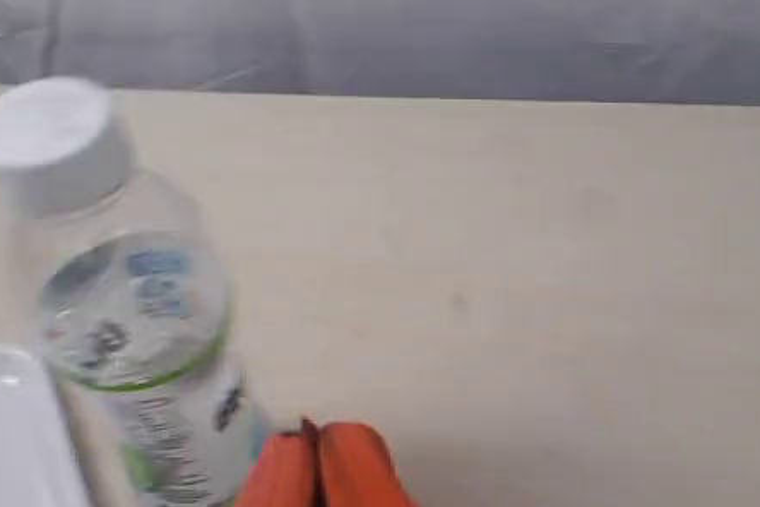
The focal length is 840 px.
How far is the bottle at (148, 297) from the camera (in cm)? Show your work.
Physical size ~ 6.4 cm
Edges: (40, 347), (220, 264)
Apparent size = sqrt((220 - 40)**2 + (347 - 264)**2) = 198 px
Depth = focal length * physical size / apparent size = 840 * 6.4 / 198 = 27.2 cm
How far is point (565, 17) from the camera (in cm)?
56.7
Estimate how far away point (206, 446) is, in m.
0.322
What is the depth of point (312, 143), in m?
0.572
